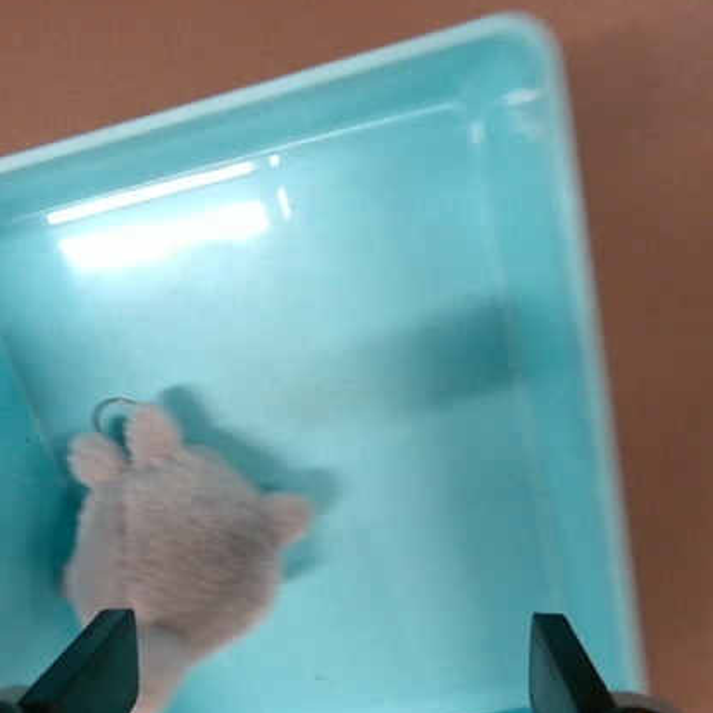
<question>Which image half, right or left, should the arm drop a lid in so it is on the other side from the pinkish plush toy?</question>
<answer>right</answer>
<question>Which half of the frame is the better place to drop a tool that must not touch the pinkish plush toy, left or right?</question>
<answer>right</answer>
